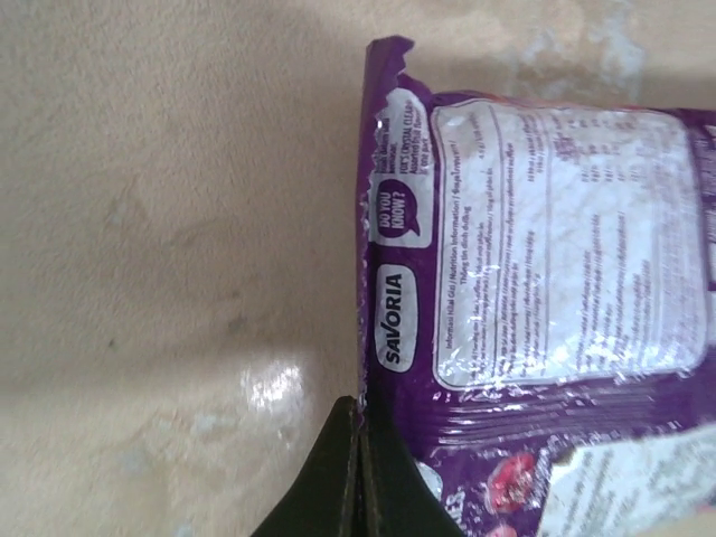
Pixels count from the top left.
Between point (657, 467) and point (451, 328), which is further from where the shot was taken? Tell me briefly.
The farther one is point (657, 467).
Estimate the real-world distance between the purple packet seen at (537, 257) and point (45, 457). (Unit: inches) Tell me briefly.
Straight line: 4.7 inches.
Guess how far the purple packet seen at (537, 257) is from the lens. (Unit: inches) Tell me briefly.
It's roughly 3.3 inches from the lens.
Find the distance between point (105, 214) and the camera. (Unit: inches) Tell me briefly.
Around 3.6 inches.
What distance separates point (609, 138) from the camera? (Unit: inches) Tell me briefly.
It's about 3.3 inches away.
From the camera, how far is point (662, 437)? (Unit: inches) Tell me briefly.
Roughly 4.0 inches from the viewpoint.
